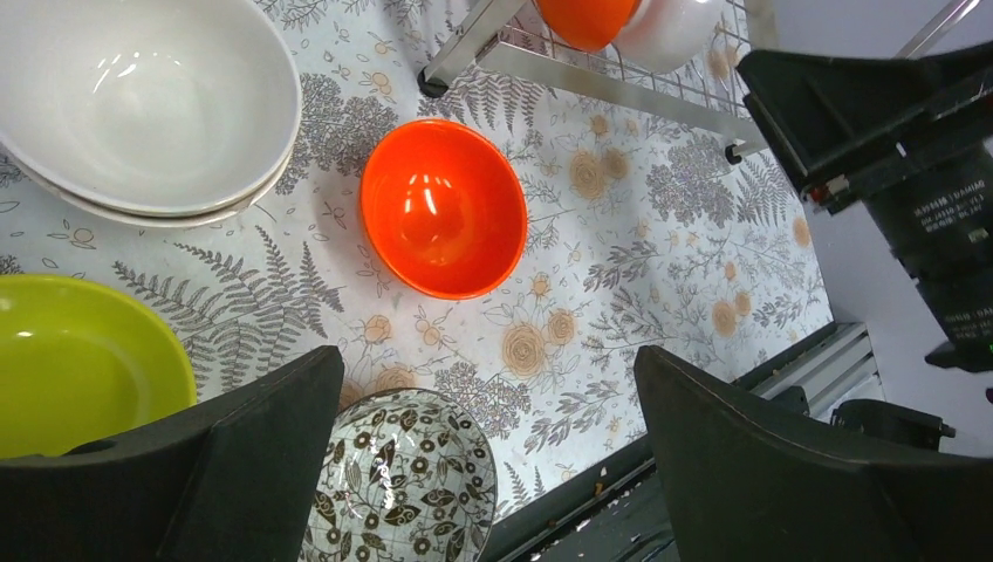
Input: Quick one: fingertip distance to the speckled bowl at (x=404, y=497)?
Output: 8.0 inches
Input: how far forward must the claw go to be level with the lime-green bowl at (x=94, y=363)
Output: 1.7 inches
Input: What distance along the pointing axis separates the jaws from the orange bowl at (x=443, y=205)?
Output: 7.0 inches
Input: Which side would I find the lime-green bowl at (x=94, y=363) on relative to my fingers, left or right?
Output: left
Input: In which direction and by how much should the end effector translate sideways to align with the orange bowl at (x=443, y=205)?
Output: 1.4 inches to the left
